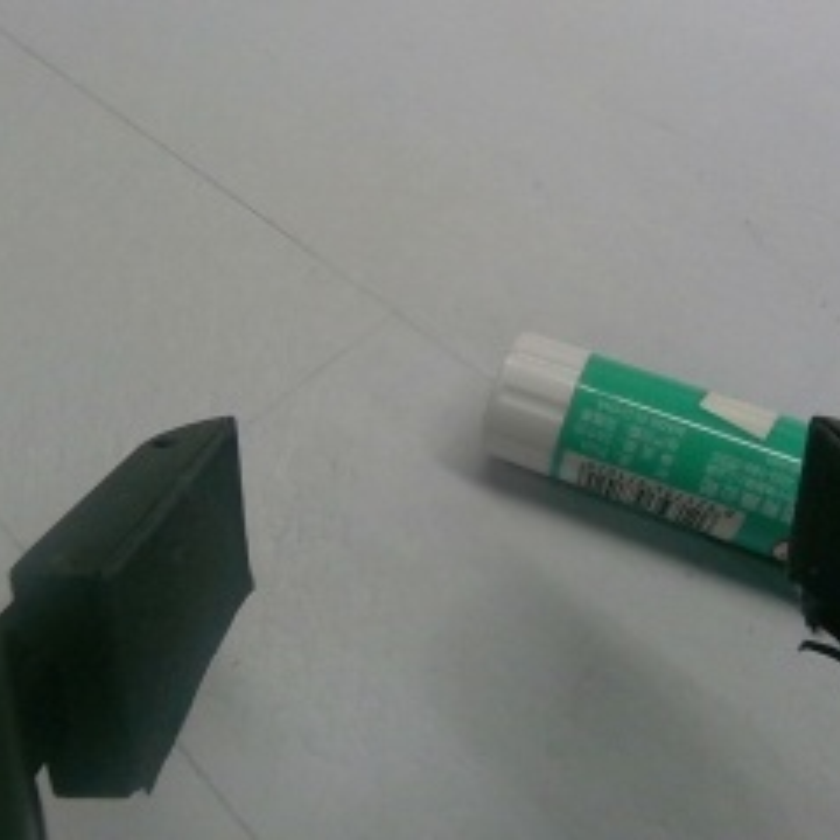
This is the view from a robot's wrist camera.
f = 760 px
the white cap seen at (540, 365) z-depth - 14 centimeters
